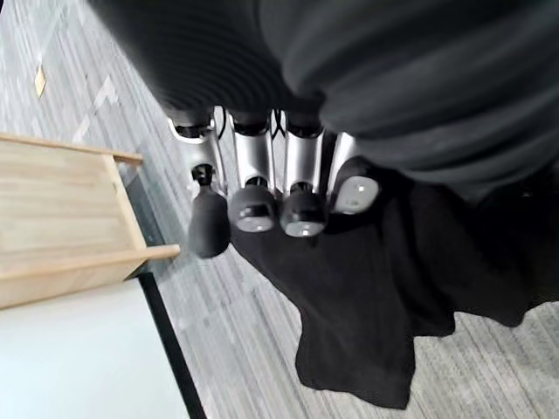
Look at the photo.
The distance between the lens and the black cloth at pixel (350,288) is 138 millimeters.
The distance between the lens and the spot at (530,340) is 456 millimeters.
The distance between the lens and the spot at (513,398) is 478 millimeters.
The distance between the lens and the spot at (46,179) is 696 millimeters.
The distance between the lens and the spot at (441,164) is 68 millimeters.
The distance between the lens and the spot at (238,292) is 787 millimeters.
